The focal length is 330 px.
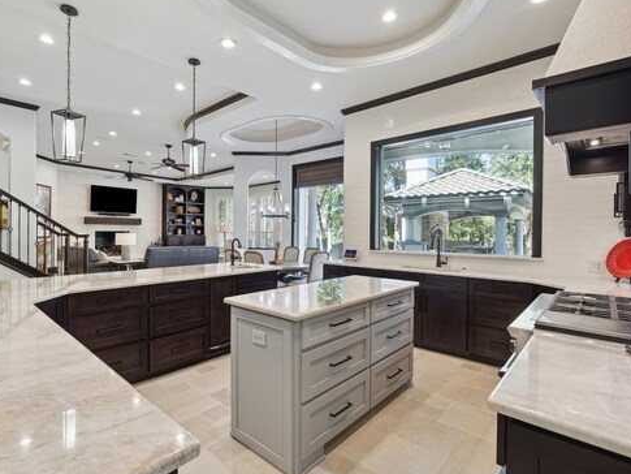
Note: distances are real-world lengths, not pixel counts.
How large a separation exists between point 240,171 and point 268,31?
4689mm

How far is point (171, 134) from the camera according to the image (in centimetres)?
660

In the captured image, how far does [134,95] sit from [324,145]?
363 cm

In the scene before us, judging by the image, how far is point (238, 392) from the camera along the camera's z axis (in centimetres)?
204

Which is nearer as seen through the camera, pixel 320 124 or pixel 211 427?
pixel 211 427

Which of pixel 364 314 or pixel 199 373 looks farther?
pixel 199 373

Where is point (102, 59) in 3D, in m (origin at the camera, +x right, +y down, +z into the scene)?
(-2.45, -2.03, 3.61)

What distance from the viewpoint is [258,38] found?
304cm

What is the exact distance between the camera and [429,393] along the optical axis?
2.86 meters

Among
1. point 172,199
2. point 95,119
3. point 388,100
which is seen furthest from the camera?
point 172,199

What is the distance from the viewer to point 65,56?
349 centimetres

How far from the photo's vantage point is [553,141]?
52.4 inches

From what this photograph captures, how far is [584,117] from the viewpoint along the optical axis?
115 cm

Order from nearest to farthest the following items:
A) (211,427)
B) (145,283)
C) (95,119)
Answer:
(211,427) → (145,283) → (95,119)

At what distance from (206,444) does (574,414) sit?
1942 millimetres

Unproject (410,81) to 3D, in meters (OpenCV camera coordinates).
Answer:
(1.09, -1.84, 4.12)

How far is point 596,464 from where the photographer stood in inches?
31.0

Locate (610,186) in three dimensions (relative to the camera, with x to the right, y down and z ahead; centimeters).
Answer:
(253, -43, 318)

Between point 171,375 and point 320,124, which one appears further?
point 320,124

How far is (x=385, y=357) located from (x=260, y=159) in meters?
5.95

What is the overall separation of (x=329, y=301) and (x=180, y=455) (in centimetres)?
152

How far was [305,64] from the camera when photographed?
359 centimetres

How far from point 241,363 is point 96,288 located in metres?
1.33
